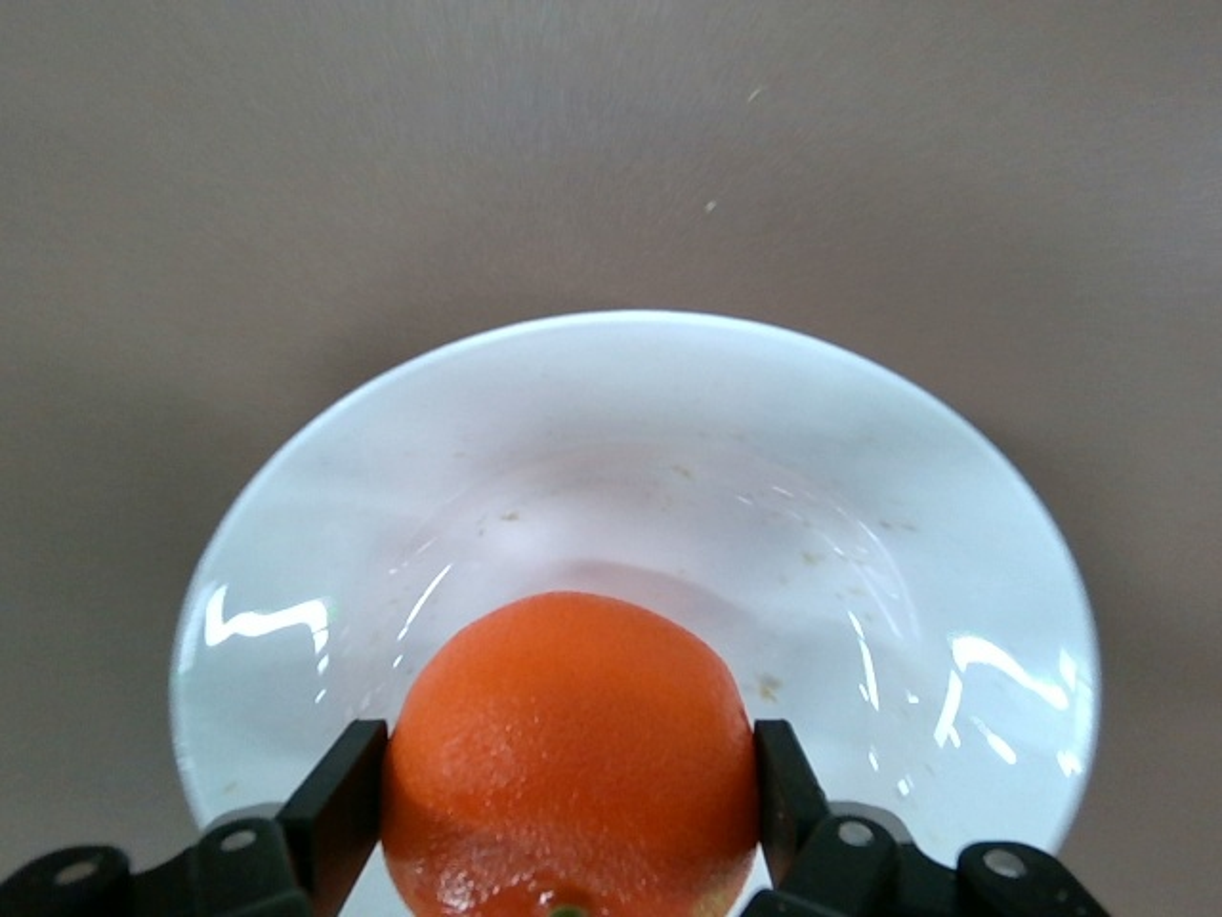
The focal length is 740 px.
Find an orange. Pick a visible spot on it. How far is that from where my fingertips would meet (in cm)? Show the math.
Where the fingertips would meet: at (570, 746), depth ≈ 16.4 cm
Orange: at (566, 749), depth ≈ 12.8 cm
Ahead = object depth - fingertip depth = 12.8 - 16.4 = -3.6 cm
Right of the fingertips ≈ 0.1 cm
Down from the fingertips ≈ -1.3 cm
Straight-line distance = √(ahead² + right² + down²) = √((-3.6)² + 0.1² + (-1.3)²) = 3.8 cm
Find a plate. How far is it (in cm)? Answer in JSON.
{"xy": [344, 495], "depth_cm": 17.4}
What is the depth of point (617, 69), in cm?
16.5
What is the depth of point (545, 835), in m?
0.12
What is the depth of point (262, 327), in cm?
18.4
